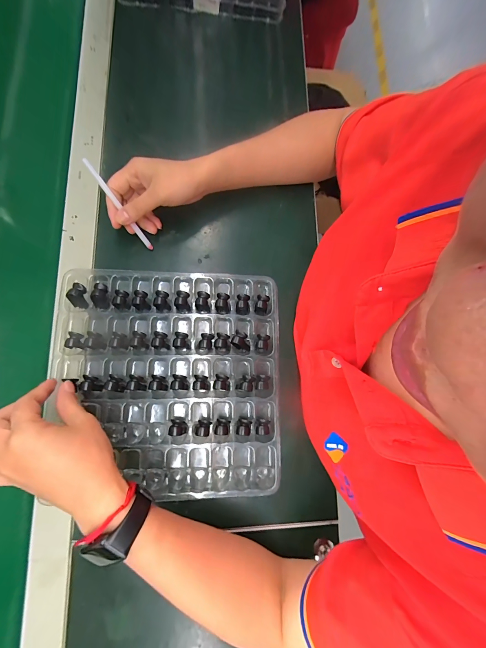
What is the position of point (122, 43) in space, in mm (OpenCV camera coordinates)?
(-187, -436, 430)

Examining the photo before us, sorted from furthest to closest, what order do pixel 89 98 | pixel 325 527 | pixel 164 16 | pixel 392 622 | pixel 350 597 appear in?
pixel 164 16, pixel 89 98, pixel 325 527, pixel 350 597, pixel 392 622

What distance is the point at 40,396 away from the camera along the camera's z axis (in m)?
0.258

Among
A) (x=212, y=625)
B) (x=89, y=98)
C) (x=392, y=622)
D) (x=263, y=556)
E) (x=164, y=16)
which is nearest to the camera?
(x=392, y=622)

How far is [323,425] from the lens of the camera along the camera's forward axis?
28.1cm

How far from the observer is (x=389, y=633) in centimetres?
18.3

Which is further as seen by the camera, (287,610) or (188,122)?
(188,122)

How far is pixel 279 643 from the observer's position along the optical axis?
236 millimetres

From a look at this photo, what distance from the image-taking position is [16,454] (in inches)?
8.27

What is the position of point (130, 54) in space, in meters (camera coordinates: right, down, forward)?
(-0.179, -0.429, 0.440)

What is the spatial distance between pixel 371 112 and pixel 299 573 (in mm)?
484

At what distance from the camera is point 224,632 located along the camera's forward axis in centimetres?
23.7

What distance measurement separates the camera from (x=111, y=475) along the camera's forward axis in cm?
23.2

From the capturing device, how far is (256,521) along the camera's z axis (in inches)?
12.65

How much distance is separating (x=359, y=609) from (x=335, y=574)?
0.029 metres

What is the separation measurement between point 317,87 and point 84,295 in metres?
0.735

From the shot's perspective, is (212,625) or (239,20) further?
(239,20)

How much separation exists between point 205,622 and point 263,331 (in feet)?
0.909

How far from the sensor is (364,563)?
8.70 inches

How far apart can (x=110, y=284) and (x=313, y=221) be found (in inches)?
11.35

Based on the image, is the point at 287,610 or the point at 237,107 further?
the point at 237,107

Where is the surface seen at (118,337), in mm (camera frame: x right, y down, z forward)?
(-141, 15, 313)

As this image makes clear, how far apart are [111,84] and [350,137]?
364 millimetres
